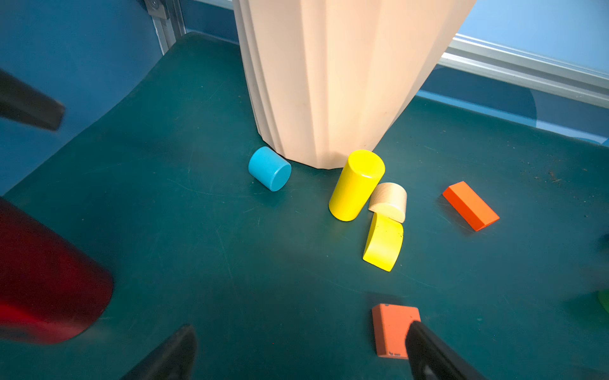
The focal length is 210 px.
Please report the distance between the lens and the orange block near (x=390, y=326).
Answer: Close to 14.1 centimetres.
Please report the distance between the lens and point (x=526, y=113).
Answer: Close to 35.7 centimetres.
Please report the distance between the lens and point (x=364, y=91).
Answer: Close to 14.9 centimetres.
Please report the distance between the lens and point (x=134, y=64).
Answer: Close to 30.3 centimetres.
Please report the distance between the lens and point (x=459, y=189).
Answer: Close to 22.8 centimetres.
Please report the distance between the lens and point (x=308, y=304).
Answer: Close to 15.5 centimetres.
